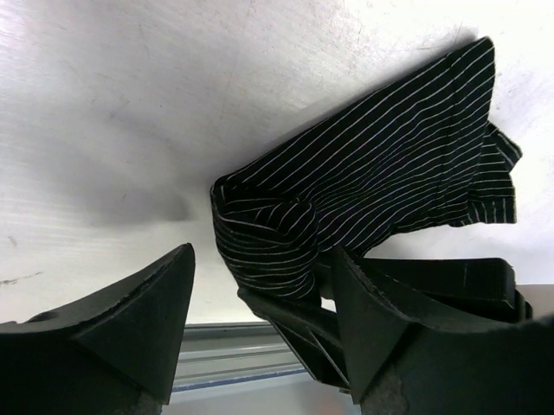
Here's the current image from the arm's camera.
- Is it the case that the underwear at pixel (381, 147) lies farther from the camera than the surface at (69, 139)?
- Yes.
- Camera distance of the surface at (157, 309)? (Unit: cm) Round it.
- Depth: 10 cm.
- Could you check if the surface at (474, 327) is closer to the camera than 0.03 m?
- No.
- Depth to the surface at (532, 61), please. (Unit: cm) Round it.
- The camera is 17 cm from the surface at (532, 61).
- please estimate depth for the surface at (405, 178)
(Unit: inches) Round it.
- Estimated at 8 in.
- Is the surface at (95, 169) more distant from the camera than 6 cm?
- Yes.
